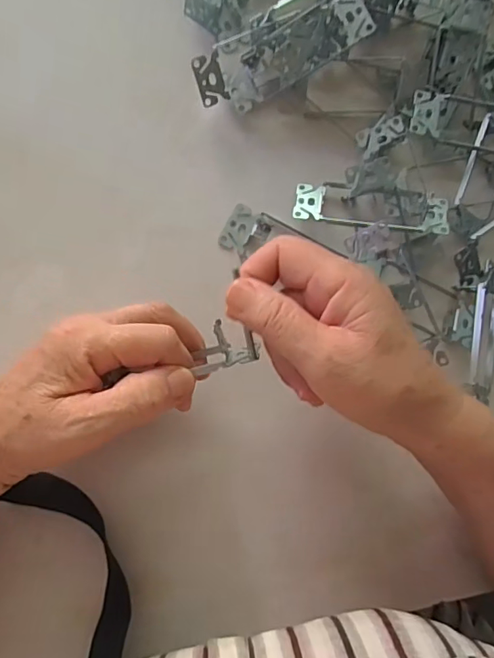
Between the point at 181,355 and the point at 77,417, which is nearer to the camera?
the point at 77,417

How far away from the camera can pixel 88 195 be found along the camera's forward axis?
1.178 feet

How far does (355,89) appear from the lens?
0.379m

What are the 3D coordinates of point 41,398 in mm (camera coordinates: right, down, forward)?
(-101, 35, 250)

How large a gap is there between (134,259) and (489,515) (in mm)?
279

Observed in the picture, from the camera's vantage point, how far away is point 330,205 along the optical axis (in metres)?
0.371

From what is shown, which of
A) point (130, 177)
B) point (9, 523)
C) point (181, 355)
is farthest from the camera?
point (130, 177)

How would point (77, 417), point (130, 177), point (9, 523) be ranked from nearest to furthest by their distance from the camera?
point (77, 417) → point (9, 523) → point (130, 177)

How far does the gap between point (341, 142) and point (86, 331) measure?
234 mm

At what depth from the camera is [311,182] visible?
367mm

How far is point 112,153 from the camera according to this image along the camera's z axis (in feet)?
1.185

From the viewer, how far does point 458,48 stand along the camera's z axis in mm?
367

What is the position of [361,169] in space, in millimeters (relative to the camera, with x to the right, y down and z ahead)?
(79, -109, 348)

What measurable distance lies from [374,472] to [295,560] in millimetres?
78

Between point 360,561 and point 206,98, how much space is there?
0.334 metres

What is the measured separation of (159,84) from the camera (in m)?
0.367

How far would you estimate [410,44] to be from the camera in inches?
15.16

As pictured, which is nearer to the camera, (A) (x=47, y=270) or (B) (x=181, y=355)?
(B) (x=181, y=355)

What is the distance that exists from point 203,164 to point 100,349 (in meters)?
0.171

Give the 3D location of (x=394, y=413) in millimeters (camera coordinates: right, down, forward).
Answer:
(73, 42, 252)

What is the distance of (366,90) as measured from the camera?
1.242ft

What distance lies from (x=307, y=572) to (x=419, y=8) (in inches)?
16.33

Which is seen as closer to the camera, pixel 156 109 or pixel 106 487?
pixel 106 487
